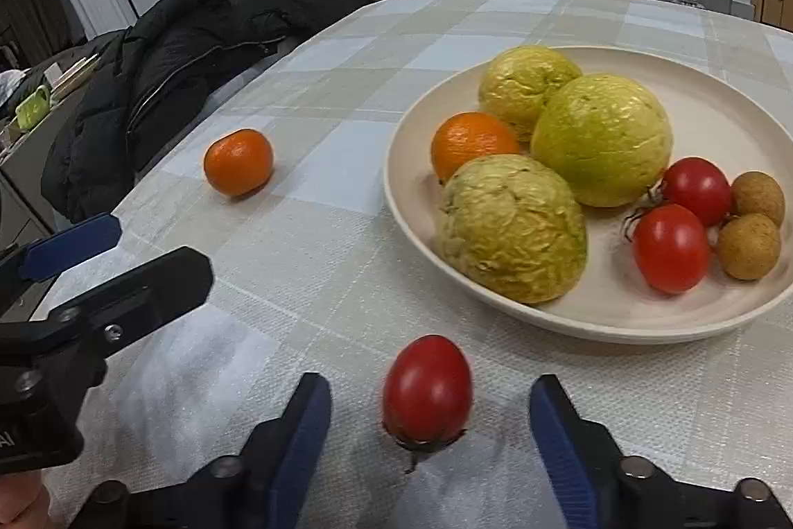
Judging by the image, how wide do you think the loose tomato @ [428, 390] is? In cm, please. 3cm
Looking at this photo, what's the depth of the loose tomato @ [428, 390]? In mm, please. 119mm
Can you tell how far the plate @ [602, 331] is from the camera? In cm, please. 11cm
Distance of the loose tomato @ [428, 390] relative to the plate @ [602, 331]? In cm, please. 5cm
